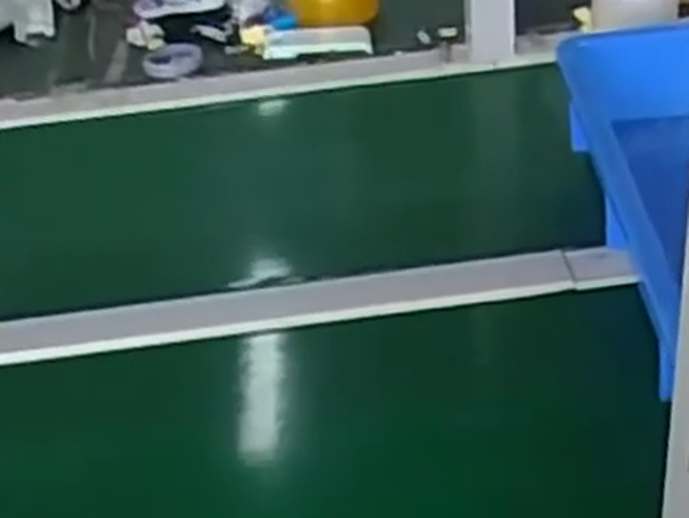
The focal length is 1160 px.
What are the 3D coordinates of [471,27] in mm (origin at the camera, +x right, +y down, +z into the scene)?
(123, -223, 1128)

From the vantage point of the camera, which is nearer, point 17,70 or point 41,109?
point 41,109

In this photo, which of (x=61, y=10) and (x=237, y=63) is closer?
(x=237, y=63)

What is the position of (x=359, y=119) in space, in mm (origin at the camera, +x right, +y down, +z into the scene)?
(15, -142, 1188)

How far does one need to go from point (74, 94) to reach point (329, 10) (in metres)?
0.287

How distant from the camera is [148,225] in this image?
1.196 meters

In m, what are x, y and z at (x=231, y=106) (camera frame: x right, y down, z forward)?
(-0.112, -0.151, 1.169)

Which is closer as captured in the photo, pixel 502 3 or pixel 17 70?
pixel 502 3

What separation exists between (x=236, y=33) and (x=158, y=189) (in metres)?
0.192

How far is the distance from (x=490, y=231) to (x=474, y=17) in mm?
240

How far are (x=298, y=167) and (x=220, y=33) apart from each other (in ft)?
0.561

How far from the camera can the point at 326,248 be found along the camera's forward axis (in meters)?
1.243

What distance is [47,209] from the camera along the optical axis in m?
1.160

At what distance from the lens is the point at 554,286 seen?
84.6 cm

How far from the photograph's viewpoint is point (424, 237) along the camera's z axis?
1.255 m

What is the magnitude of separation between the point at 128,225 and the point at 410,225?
0.295 m

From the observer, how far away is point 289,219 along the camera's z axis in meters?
1.224

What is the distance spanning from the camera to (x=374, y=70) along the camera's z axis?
3.846 feet

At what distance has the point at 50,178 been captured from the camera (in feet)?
3.776

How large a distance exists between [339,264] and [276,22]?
10.53 inches

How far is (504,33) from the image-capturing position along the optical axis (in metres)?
1.125
